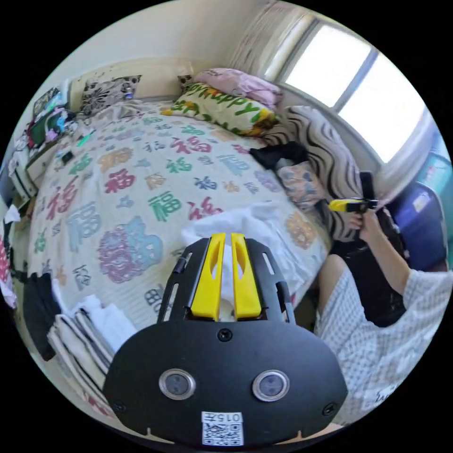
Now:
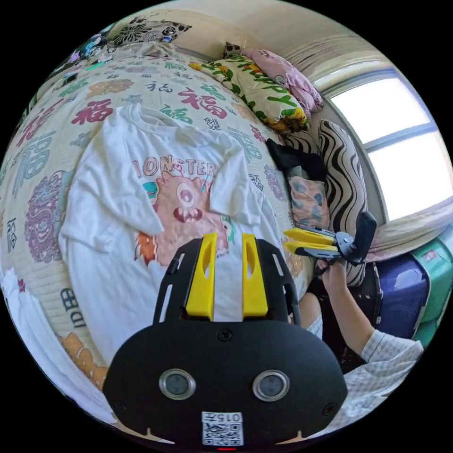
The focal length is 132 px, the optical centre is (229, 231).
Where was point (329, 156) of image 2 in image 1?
[303, 137]
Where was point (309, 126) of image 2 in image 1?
[279, 117]
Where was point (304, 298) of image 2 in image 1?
[327, 260]
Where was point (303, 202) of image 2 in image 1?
[295, 185]
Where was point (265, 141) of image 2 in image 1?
[248, 151]
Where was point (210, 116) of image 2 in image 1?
[201, 154]
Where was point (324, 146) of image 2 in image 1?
[296, 130]
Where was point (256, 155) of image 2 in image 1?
[245, 167]
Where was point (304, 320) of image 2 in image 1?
[333, 277]
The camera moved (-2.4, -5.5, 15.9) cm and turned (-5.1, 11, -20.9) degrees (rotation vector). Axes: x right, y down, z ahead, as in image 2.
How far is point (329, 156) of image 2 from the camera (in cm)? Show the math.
In image 1: (303, 137)
Lens distortion: too large to triangulate
Depth by eye ≈ 57.4 cm
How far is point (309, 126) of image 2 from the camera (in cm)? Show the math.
In image 1: (279, 117)
Lens distortion: too large to triangulate
Depth by eye ≈ 80.4 cm
